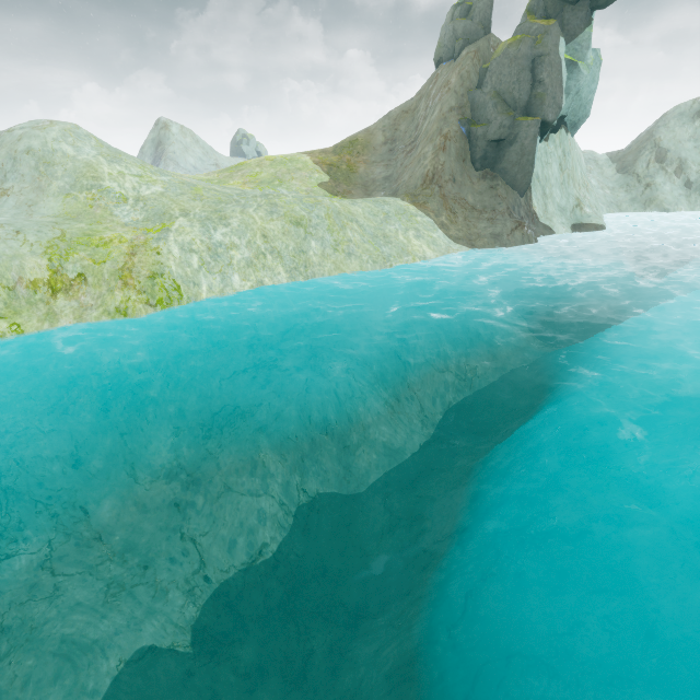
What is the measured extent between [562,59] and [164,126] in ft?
194

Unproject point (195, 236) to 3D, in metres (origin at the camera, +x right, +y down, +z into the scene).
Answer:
(-7.40, -5.41, 16.73)

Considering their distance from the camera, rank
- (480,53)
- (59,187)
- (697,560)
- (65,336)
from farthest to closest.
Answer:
(480,53) > (59,187) > (65,336) > (697,560)

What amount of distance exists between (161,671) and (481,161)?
109ft

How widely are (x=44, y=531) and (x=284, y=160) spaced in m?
31.2

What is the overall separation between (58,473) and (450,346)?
17028 mm

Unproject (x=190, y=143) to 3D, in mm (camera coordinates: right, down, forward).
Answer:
(-26997, -34976, 59375)

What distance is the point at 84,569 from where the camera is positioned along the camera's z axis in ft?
32.0

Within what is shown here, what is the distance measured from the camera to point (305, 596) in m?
12.1

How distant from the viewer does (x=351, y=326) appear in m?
17.2

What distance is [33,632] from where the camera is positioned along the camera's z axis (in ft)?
27.6

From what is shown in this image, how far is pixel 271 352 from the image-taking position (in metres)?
15.4

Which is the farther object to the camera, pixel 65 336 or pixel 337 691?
pixel 65 336

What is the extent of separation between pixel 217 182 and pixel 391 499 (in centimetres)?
2754

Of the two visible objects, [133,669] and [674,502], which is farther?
[133,669]

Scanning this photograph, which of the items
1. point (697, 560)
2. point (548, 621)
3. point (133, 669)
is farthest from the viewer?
point (133, 669)

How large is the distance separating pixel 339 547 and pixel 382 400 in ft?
19.5

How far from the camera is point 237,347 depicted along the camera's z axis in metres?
15.3

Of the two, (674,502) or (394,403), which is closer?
(674,502)

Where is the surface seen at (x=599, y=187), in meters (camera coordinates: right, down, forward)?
(31.71, -20.61, 44.41)

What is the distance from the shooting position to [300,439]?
13.5 meters

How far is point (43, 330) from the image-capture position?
509 inches

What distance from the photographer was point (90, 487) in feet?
36.2
